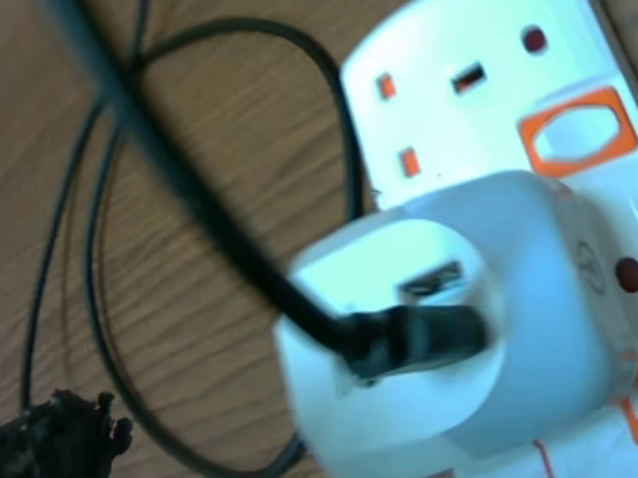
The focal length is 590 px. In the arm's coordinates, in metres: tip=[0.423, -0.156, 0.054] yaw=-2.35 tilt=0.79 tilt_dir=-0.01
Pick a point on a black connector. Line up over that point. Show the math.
Black connector: at (417, 333)
Where the gripper would land: (408, 421)
Error right in the image ≈ 0.013 m
Error up in the image ≈ 0.017 m
Image right, in the arm's axes = (cos(yaw), sin(yaw)) = (cos(-2.35), sin(-2.35)) = (-0.703, -0.711)
Image up, in the arm's axes = (-sin(yaw), cos(yaw)) = (0.711, -0.703)
Move = error right * image right + error up * image up = 0.013 * (-0.703, -0.711) + 0.017 * (0.711, -0.703) = (0.003, -0.021) m
New position = tip + move = (0.423, -0.156) + (0.003, -0.021) = (0.426, -0.177) m
Length of the move = sqrt(0.003^2 + (-0.021)^2) = 0.021 m
Lined up already (within 0.02 m)? 0.021 >= 0.02, so no
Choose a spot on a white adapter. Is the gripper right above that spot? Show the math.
White adapter: at (552, 315)
Where the gripper would land: (408, 421)
Error right in the image ≈ 0.025 m
Error up in the image ≈ 0.019 m
Image right, in the arm's axes = (cos(yaw), sin(yaw)) = (cos(-2.35), sin(-2.35)) = (-0.703, -0.711)
Image up, in the arm's axes = (-sin(yaw), cos(yaw)) = (0.711, -0.703)
Move = error right * image right + error up * image up = 0.025 * (-0.703, -0.711) + 0.019 * (0.711, -0.703) = (-0.004, -0.031) m
New position = tip + move = (0.423, -0.156) + (-0.004, -0.031) = (0.419, -0.187) m
Length of the move = sqrt((-0.004)^2 + (-0.031)^2) = 0.031 m
Lined up (within 0.02 m)? 0.031 >= 0.02, so no
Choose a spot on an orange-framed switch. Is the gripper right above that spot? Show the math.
Orange-framed switch: at (579, 135)
Where the gripper would land: (408, 421)
Error right in the image ≈ 0.019 m
Error up in the image ≈ 0.054 m
Image right, in the arm's axes = (cos(yaw), sin(yaw)) = (cos(-2.35), sin(-2.35)) = (-0.703, -0.711)
Image up, in the arm's axes = (-sin(yaw), cos(yaw)) = (0.711, -0.703)
Move = error right * image right + error up * image up = 0.019 * (-0.703, -0.711) + 0.054 * (0.711, -0.703) = (0.025, -0.051) m
New position = tip + move = (0.423, -0.156) + (0.025, -0.051) = (0.448, -0.207) m
Length of the move = sqrt(0.025^2 + (-0.051)^2) = 0.057 m
Lined up (within 0.02 m)? 0.057 >= 0.02, so no
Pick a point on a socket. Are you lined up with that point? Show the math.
Socket: at (543, 56)
Where the gripper would land: (408, 421)
Error right in the image ≈ 0.012 m
Error up in the image ≈ 0.073 m
Image right, in the arm's axes = (cos(yaw), sin(yaw)) = (cos(-2.35), sin(-2.35)) = (-0.703, -0.711)
Image up, in the arm's axes = (-sin(yaw), cos(yaw)) = (0.711, -0.703)
Move = error right * image right + error up * image up = 0.012 * (-0.703, -0.711) + 0.073 * (0.711, -0.703) = (0.043, -0.060) m
New position = tip + move = (0.423, -0.156) + (0.043, -0.060) = (0.466, -0.216) m
Length of the move = sqrt(0.043^2 + (-0.060)^2) = 0.074 m
Lined up (within 0.02 m)? 0.074 >= 0.02, so no
